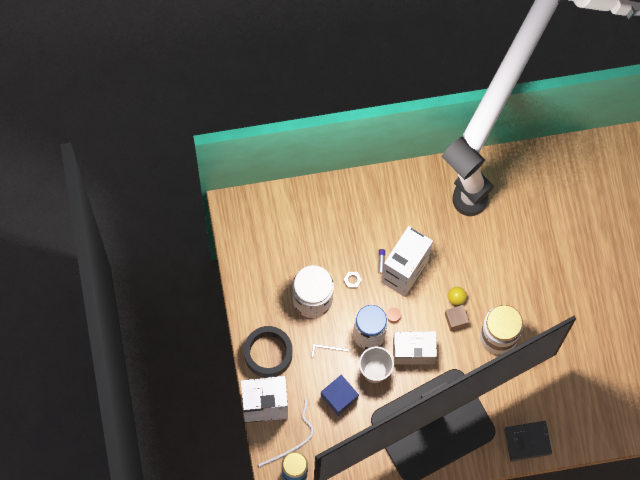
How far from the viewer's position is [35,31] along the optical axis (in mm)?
5628

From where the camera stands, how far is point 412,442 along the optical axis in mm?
4770

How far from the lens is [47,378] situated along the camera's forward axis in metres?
5.42

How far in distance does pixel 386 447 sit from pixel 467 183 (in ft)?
1.89

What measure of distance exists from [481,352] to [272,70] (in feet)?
3.64

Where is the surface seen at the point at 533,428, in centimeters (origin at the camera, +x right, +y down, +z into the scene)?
(43.8, 38.7, 476.3)

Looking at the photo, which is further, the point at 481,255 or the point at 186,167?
the point at 186,167

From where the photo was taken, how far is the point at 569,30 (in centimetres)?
564.5

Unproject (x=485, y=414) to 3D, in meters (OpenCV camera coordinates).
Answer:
(0.341, 0.360, 4.786)

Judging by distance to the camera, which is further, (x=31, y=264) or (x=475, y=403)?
(x=31, y=264)

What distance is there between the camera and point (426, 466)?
187.33 inches

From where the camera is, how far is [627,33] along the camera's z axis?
5.64 metres

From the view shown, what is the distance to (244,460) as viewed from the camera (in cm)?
537.6

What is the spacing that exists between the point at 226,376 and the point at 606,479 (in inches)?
35.97

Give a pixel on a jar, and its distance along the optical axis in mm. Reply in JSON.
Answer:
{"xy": [501, 329], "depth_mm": 4698}

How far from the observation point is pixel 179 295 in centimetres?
547.1

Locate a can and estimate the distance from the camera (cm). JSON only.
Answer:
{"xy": [294, 466], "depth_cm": 463.0}

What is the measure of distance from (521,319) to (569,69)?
3.605ft
